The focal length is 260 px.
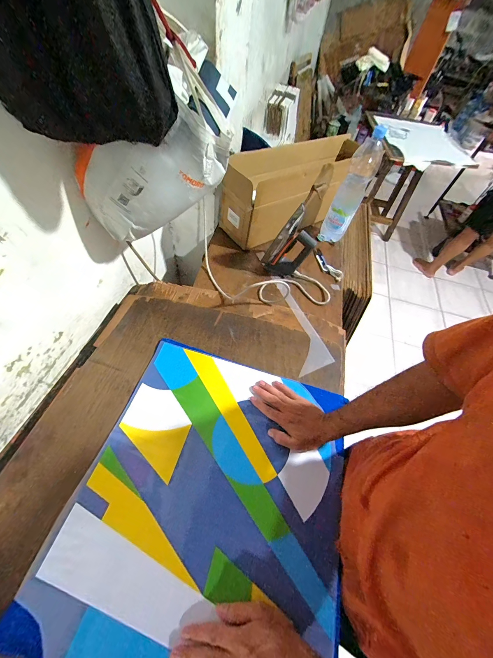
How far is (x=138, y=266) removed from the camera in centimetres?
82.6

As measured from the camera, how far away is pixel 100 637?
364mm

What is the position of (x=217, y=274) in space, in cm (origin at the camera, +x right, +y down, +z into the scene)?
(-8.8, -16.6, 78.8)

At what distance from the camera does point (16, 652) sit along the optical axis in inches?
13.69

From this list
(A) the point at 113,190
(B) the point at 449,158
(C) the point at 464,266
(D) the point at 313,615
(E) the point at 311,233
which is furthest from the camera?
(C) the point at 464,266

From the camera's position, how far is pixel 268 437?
544mm

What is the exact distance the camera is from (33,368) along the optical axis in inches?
21.42

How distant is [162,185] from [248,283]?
1.238 feet

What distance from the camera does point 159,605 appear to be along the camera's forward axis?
0.390 meters

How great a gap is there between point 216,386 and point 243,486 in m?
0.209

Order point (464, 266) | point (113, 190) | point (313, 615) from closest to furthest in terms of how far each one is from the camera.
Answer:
point (313, 615) → point (113, 190) → point (464, 266)

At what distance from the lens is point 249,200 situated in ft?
2.399

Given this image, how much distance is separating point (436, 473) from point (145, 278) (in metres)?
0.864

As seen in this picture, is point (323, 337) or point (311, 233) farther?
point (311, 233)

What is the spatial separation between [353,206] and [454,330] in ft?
2.308

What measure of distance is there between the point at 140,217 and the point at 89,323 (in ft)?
1.091

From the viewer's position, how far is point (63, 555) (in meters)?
0.408

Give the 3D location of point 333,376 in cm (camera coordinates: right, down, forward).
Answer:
(21.6, 11.8, 63.7)

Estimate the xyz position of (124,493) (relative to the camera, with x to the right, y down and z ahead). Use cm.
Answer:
(-22.2, 29.8, 46.5)

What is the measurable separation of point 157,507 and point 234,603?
0.184 meters

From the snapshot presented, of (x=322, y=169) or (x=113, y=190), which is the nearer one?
(x=113, y=190)

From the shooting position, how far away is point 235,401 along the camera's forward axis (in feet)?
1.906

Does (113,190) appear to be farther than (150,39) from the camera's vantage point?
Yes
